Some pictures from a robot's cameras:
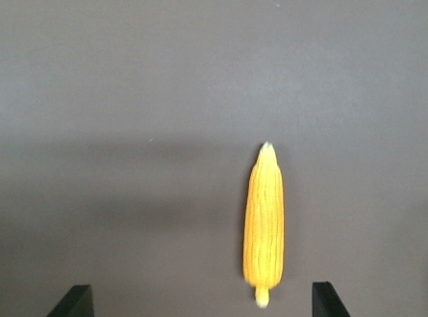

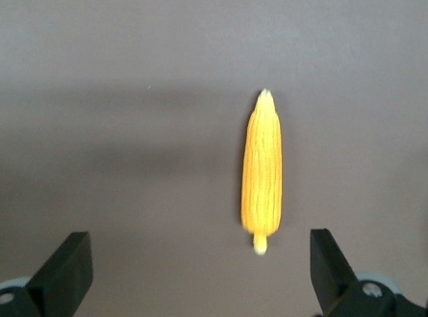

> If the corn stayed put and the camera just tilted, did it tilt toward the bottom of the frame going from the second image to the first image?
No.
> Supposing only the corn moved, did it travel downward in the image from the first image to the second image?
No.
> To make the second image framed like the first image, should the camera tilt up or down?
Up.
